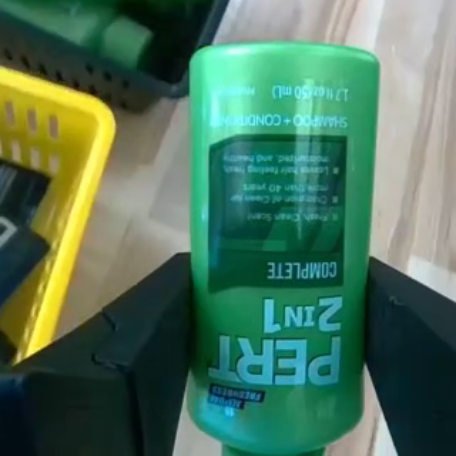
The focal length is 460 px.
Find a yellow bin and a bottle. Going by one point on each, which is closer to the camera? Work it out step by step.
Yellow bin: at (36, 123), depth ≈ 15.3 cm
Bottle: at (282, 94), depth ≈ 8.0 cm
Compare the depths: 8.0 < 15.3
Closer: bottle
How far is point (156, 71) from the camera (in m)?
0.203
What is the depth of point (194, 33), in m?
0.198
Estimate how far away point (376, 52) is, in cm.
25.9
